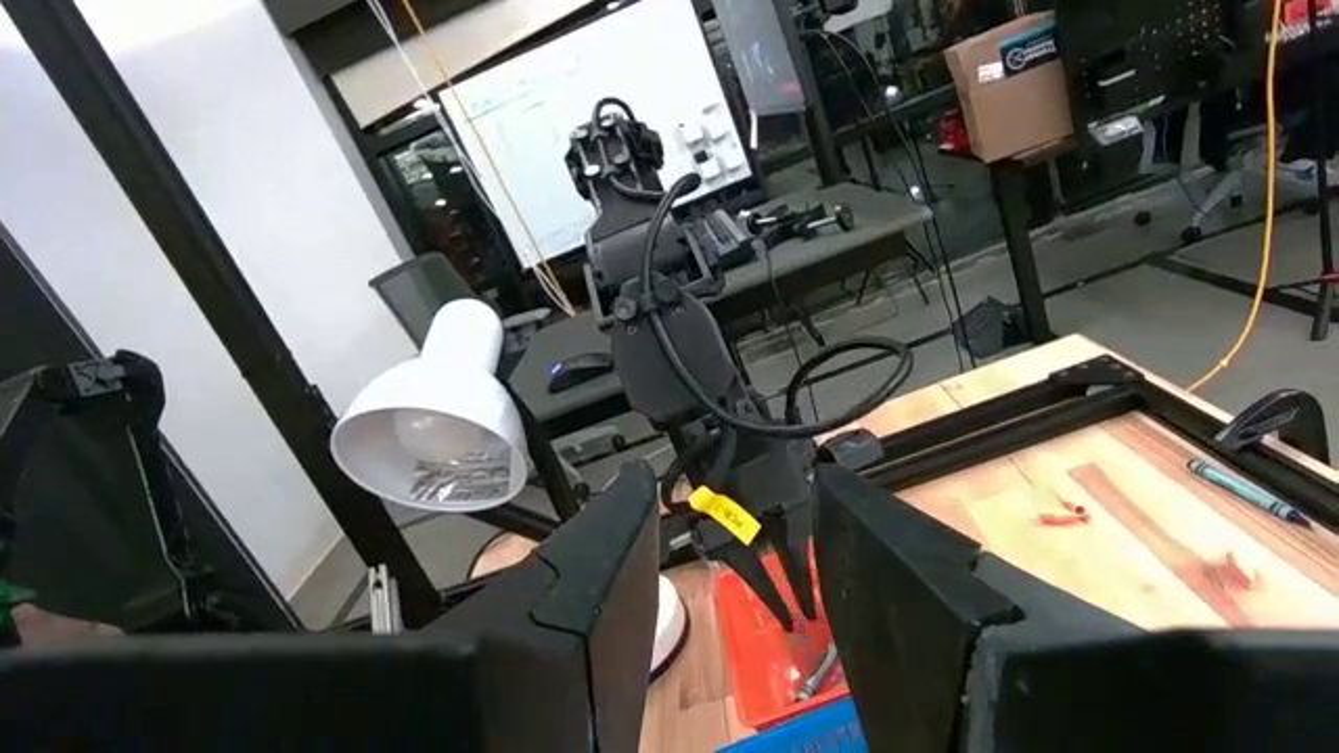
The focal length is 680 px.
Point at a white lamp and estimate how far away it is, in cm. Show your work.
Position in the image: (429, 436)
Edge pixels: (393, 367), (519, 489)
Size in pixels = √((519 - 393)² + (489 - 367)²) = 175 px
Real size ≈ 12.5 cm
Depth = focal length · real size / size in pixels = 680 · 12.5 / 175 = 48.6 cm
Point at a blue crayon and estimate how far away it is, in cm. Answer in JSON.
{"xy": [1201, 469], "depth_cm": 51.3}
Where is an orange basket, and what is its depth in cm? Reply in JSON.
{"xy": [775, 657], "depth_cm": 49.2}
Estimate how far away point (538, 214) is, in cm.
302.6
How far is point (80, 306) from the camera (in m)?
2.123
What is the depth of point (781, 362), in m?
3.162
